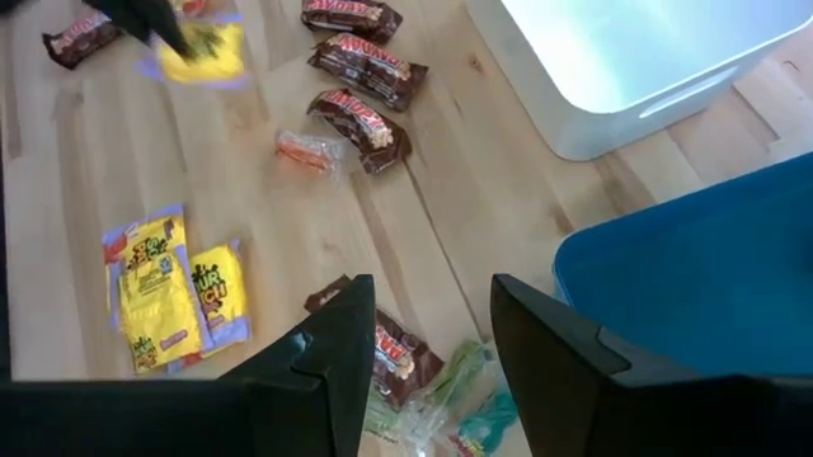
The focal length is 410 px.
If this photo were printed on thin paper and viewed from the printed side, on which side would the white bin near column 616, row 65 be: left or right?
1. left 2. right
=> 2
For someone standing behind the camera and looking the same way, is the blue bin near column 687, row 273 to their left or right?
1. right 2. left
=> 1
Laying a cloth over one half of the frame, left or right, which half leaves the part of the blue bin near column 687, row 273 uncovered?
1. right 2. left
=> 2
